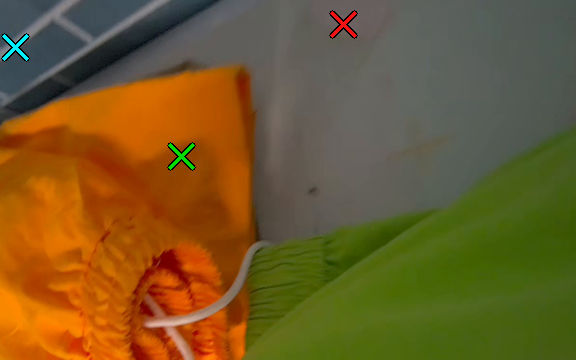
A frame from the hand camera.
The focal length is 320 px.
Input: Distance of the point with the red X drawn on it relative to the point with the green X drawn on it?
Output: 124 mm
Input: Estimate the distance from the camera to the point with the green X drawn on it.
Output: 205 mm
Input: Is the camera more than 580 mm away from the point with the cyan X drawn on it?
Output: No
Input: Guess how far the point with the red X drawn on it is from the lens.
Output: 223 mm
